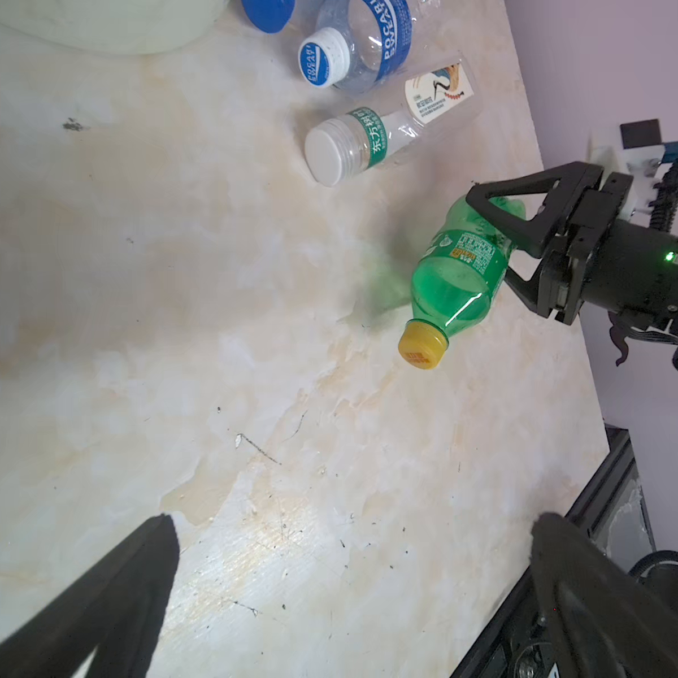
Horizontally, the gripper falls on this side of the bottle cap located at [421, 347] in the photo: left
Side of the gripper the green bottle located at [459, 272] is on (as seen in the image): right
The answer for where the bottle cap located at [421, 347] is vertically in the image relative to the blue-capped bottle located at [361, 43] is down.
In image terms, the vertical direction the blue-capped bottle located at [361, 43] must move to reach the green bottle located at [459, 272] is down.
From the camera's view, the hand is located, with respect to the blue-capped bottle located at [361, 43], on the left.
